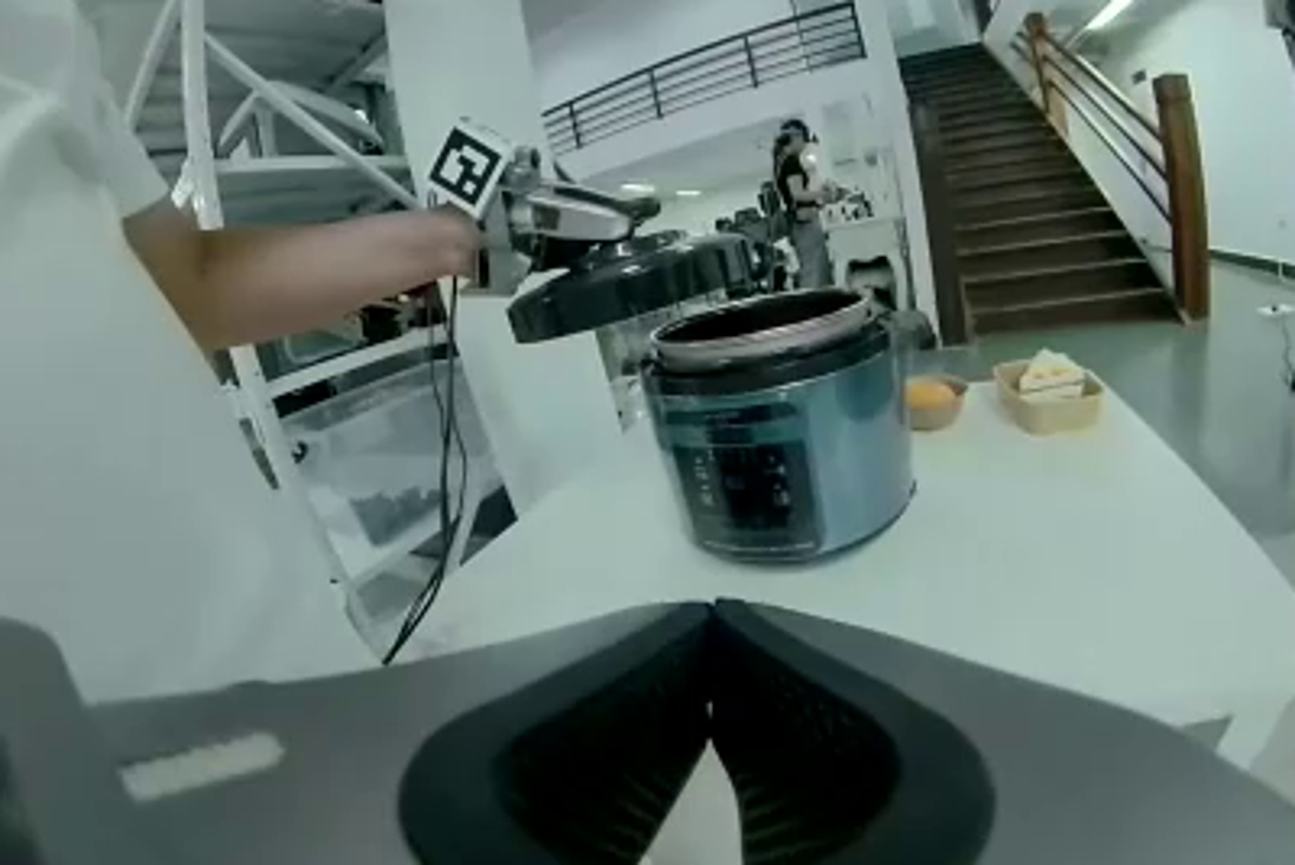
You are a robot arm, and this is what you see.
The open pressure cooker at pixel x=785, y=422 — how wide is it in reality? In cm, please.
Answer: 21.0 centimetres
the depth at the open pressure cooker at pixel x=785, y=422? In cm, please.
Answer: 36.1 centimetres
